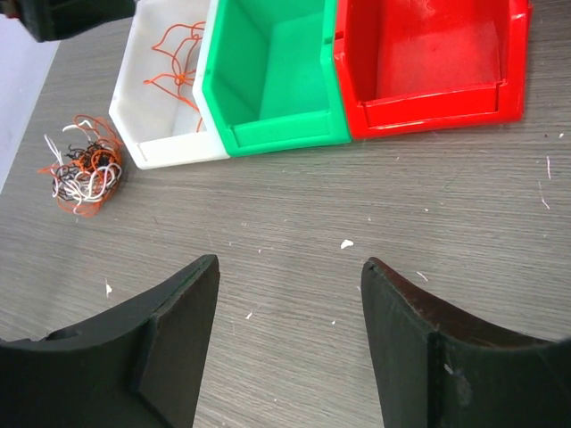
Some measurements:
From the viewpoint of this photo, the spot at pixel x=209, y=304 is 0.13 metres away.
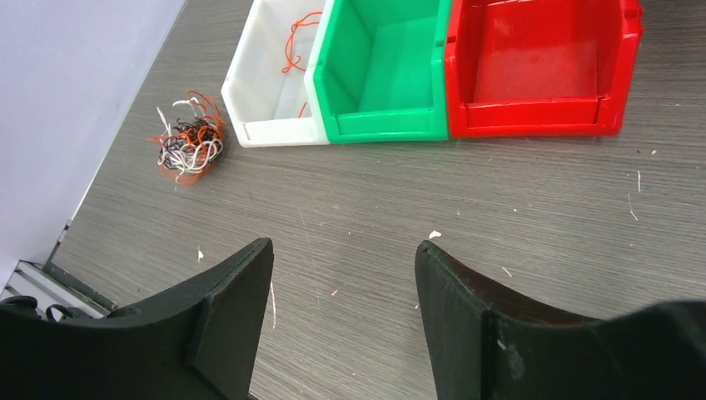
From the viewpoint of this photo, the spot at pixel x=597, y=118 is 0.25 metres away.
